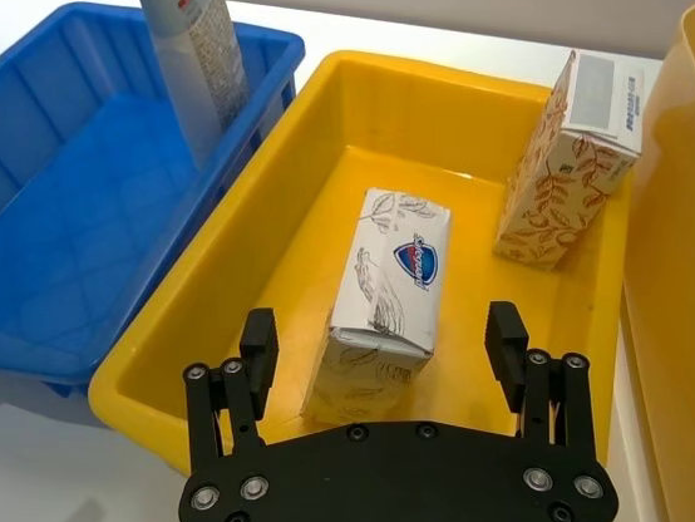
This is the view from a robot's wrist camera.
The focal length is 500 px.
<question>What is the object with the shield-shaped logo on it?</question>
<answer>A white Safeguard carton</answer>
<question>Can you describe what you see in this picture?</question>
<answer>Two patterned cartons sit in a yellow bin beneath my black gripper, with a blue bin holding a bottle-like container beside it on a white surface.</answer>
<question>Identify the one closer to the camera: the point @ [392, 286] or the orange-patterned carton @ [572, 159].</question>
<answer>The point @ [392, 286]</answer>
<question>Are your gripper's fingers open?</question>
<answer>Yes, they are spread apart.</answer>
